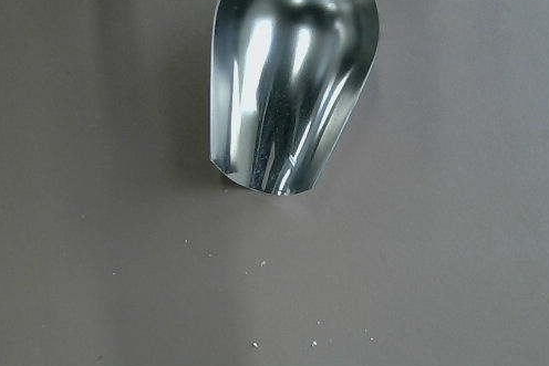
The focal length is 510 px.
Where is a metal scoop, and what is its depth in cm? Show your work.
Position in the image: (292, 72)
Edge pixels: (210, 65), (369, 68)
Apparent size = sqrt((369 - 210)^2 + (68 - 65)^2) = 159 px
Physical size ≈ 9.5 cm
Depth = focal length * physical size / apparent size = 510 * 9.5 / 159 = 30.5 cm
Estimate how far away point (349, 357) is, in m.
0.34
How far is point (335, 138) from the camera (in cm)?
32.0
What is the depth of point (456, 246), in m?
0.34
